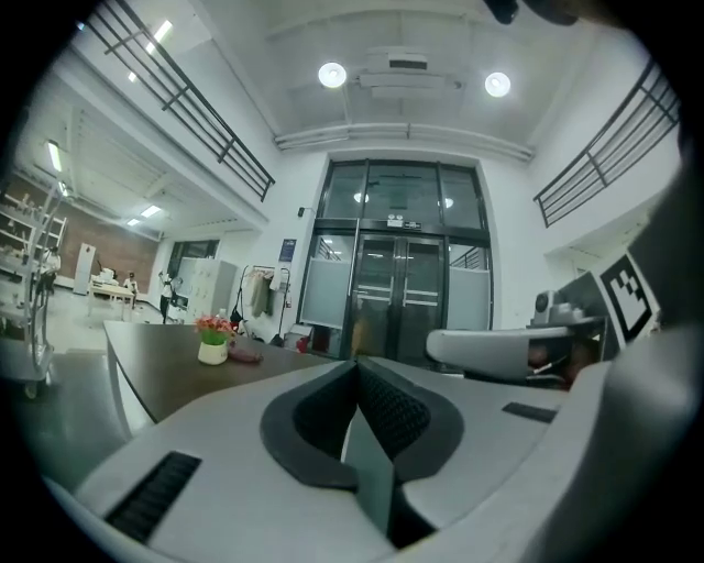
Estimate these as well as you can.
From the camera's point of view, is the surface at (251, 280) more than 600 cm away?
No

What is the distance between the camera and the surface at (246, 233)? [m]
3.305 m

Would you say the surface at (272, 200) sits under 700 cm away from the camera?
Yes

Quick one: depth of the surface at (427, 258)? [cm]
290.3 cm

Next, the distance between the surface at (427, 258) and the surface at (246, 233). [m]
3.845 m

